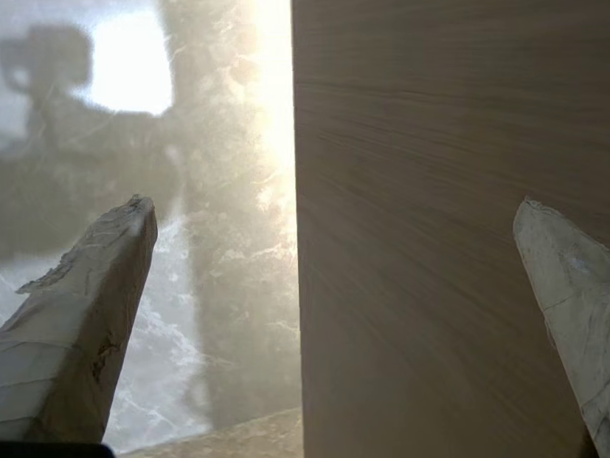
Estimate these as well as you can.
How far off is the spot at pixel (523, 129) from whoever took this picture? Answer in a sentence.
The distance between the camera and the spot at pixel (523, 129) comes out to 160 mm.
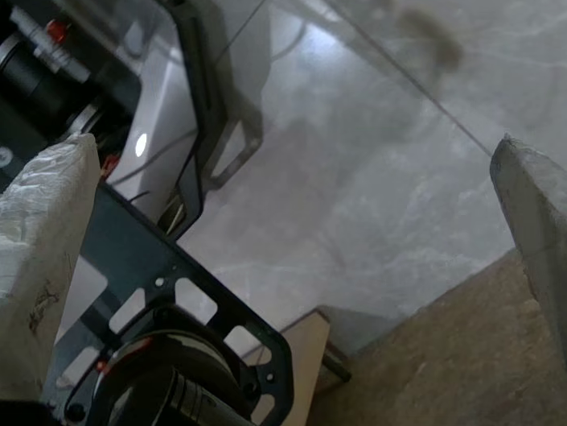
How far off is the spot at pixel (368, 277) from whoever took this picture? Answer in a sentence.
The distance between the camera and the spot at pixel (368, 277) comes out to 997 mm.
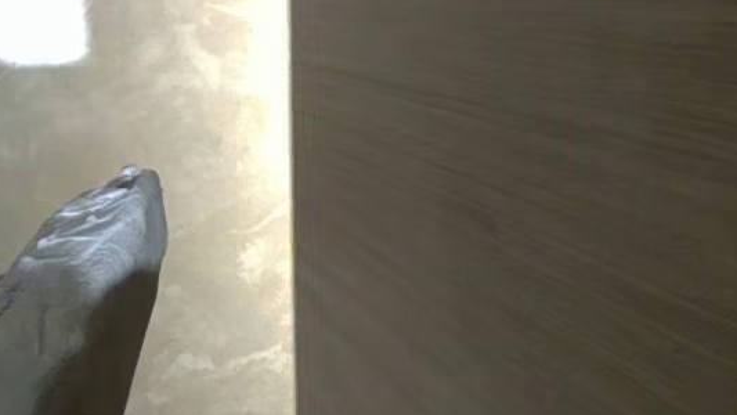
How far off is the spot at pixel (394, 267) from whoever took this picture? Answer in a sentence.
The distance between the camera and the spot at pixel (394, 267) comes out to 286 mm.
